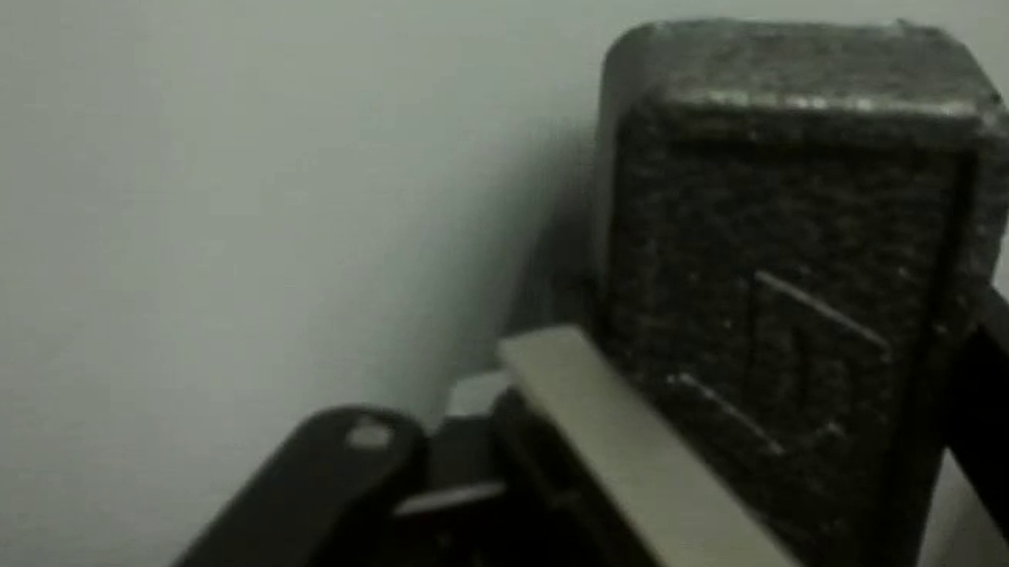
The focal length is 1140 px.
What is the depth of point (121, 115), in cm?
18.0
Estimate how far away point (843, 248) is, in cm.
14.4
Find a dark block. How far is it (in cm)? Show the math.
Position in the image: (808, 144)
Edges: (600, 286), (972, 310)
Span in the image = √((972 − 600)² + (310 − 286)²) = 373 px
Actual span ≈ 4.8 cm
Distance = focal length × actual span ÷ span in the image = 1140 × 4.8 ÷ 373 = 14.7 cm
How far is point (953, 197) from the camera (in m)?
0.141
